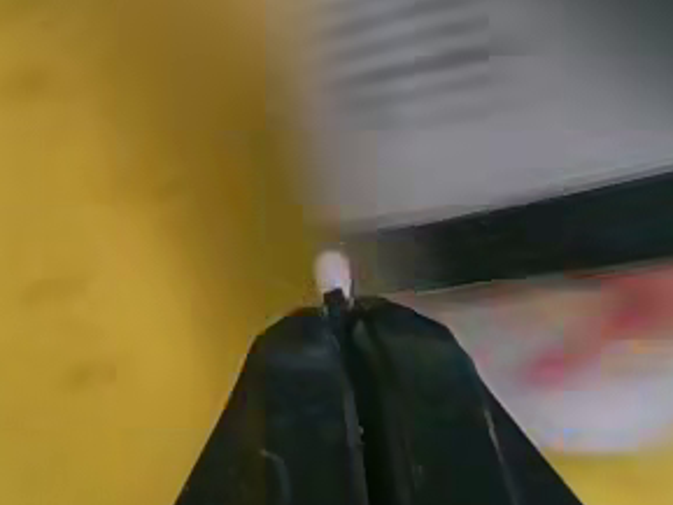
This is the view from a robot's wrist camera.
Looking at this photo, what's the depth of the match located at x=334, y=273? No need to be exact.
Roughly 0.11 meters.
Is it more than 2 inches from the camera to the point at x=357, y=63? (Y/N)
Y.
